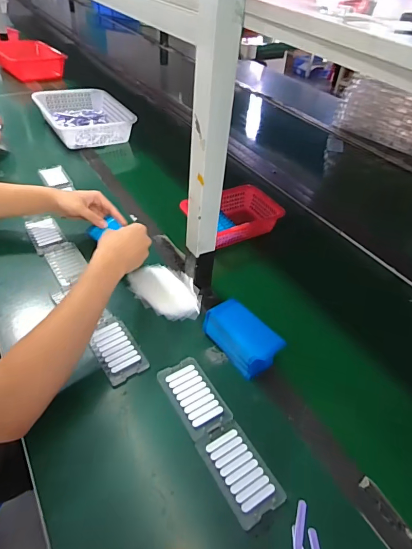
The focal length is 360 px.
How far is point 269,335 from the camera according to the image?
590mm

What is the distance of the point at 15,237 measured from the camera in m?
0.859

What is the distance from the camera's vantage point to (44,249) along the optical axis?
0.791 m

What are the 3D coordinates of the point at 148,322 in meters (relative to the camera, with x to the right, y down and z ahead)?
(-0.107, 0.090, 0.678)

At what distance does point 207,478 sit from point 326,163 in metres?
1.531

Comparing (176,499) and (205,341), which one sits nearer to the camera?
(176,499)

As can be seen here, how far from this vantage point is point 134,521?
1.497 ft

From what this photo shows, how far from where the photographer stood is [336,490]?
48.4 cm

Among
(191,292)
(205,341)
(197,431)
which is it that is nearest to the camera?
(197,431)

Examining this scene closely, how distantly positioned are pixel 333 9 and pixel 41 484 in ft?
2.116

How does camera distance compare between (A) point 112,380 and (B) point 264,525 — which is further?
(A) point 112,380

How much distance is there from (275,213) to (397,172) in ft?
2.315

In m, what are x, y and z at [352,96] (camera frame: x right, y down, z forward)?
(0.613, -0.748, 1.522)

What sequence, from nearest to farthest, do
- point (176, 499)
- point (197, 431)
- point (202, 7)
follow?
point (202, 7) < point (176, 499) < point (197, 431)

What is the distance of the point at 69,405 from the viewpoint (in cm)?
54.0

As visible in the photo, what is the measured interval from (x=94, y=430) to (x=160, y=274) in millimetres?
330

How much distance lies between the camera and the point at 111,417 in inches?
21.47

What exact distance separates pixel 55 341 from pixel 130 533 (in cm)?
25.7

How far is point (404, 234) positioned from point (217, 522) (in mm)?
1232

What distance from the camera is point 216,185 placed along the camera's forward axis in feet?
1.915

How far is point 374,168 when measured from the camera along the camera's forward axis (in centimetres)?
138.6

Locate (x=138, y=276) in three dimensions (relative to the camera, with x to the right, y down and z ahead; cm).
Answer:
(-14.0, 0.5, 75.9)

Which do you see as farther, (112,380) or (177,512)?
(112,380)
